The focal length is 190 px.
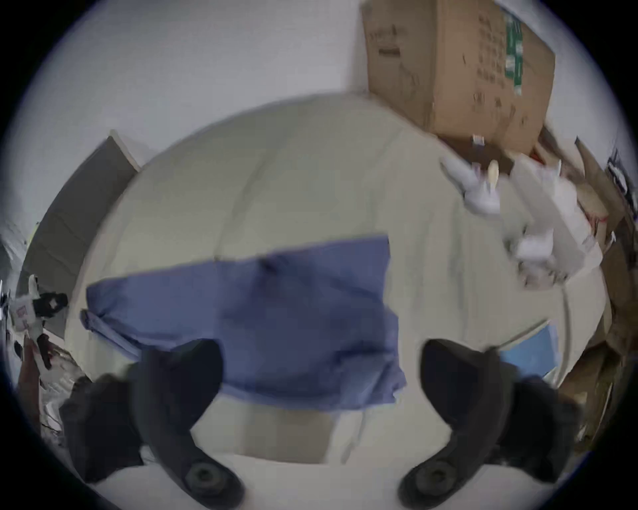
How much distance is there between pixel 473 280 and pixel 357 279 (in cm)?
15.5

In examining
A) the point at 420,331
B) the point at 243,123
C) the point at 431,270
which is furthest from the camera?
the point at 243,123

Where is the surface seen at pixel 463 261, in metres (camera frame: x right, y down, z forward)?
(0.189, 0.008, 0.199)

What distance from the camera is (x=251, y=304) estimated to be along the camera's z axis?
0.659 feet

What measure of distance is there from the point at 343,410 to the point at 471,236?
0.897 ft

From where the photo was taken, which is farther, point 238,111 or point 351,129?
point 238,111

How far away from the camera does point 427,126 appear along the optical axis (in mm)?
362

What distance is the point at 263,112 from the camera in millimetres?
596

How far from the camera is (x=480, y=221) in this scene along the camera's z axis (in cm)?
22.3

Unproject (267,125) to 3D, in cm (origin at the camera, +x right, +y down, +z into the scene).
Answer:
(-16.2, -41.2, 49.1)

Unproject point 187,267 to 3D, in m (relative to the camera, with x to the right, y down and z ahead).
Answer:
(-0.202, 0.018, 0.246)

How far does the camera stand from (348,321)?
0.179 m

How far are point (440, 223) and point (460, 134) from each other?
38.7 centimetres

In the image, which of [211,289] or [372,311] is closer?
[372,311]

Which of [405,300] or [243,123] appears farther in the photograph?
[243,123]

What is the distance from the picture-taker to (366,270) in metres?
0.208

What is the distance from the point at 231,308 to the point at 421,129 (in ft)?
1.887

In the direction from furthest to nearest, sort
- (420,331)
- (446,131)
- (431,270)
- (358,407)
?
(446,131) → (431,270) → (420,331) → (358,407)

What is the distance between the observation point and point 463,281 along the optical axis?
0.187m

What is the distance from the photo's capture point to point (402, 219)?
0.789ft

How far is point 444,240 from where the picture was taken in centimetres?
21.7

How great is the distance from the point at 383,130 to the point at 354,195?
261mm

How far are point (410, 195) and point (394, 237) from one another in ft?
0.291
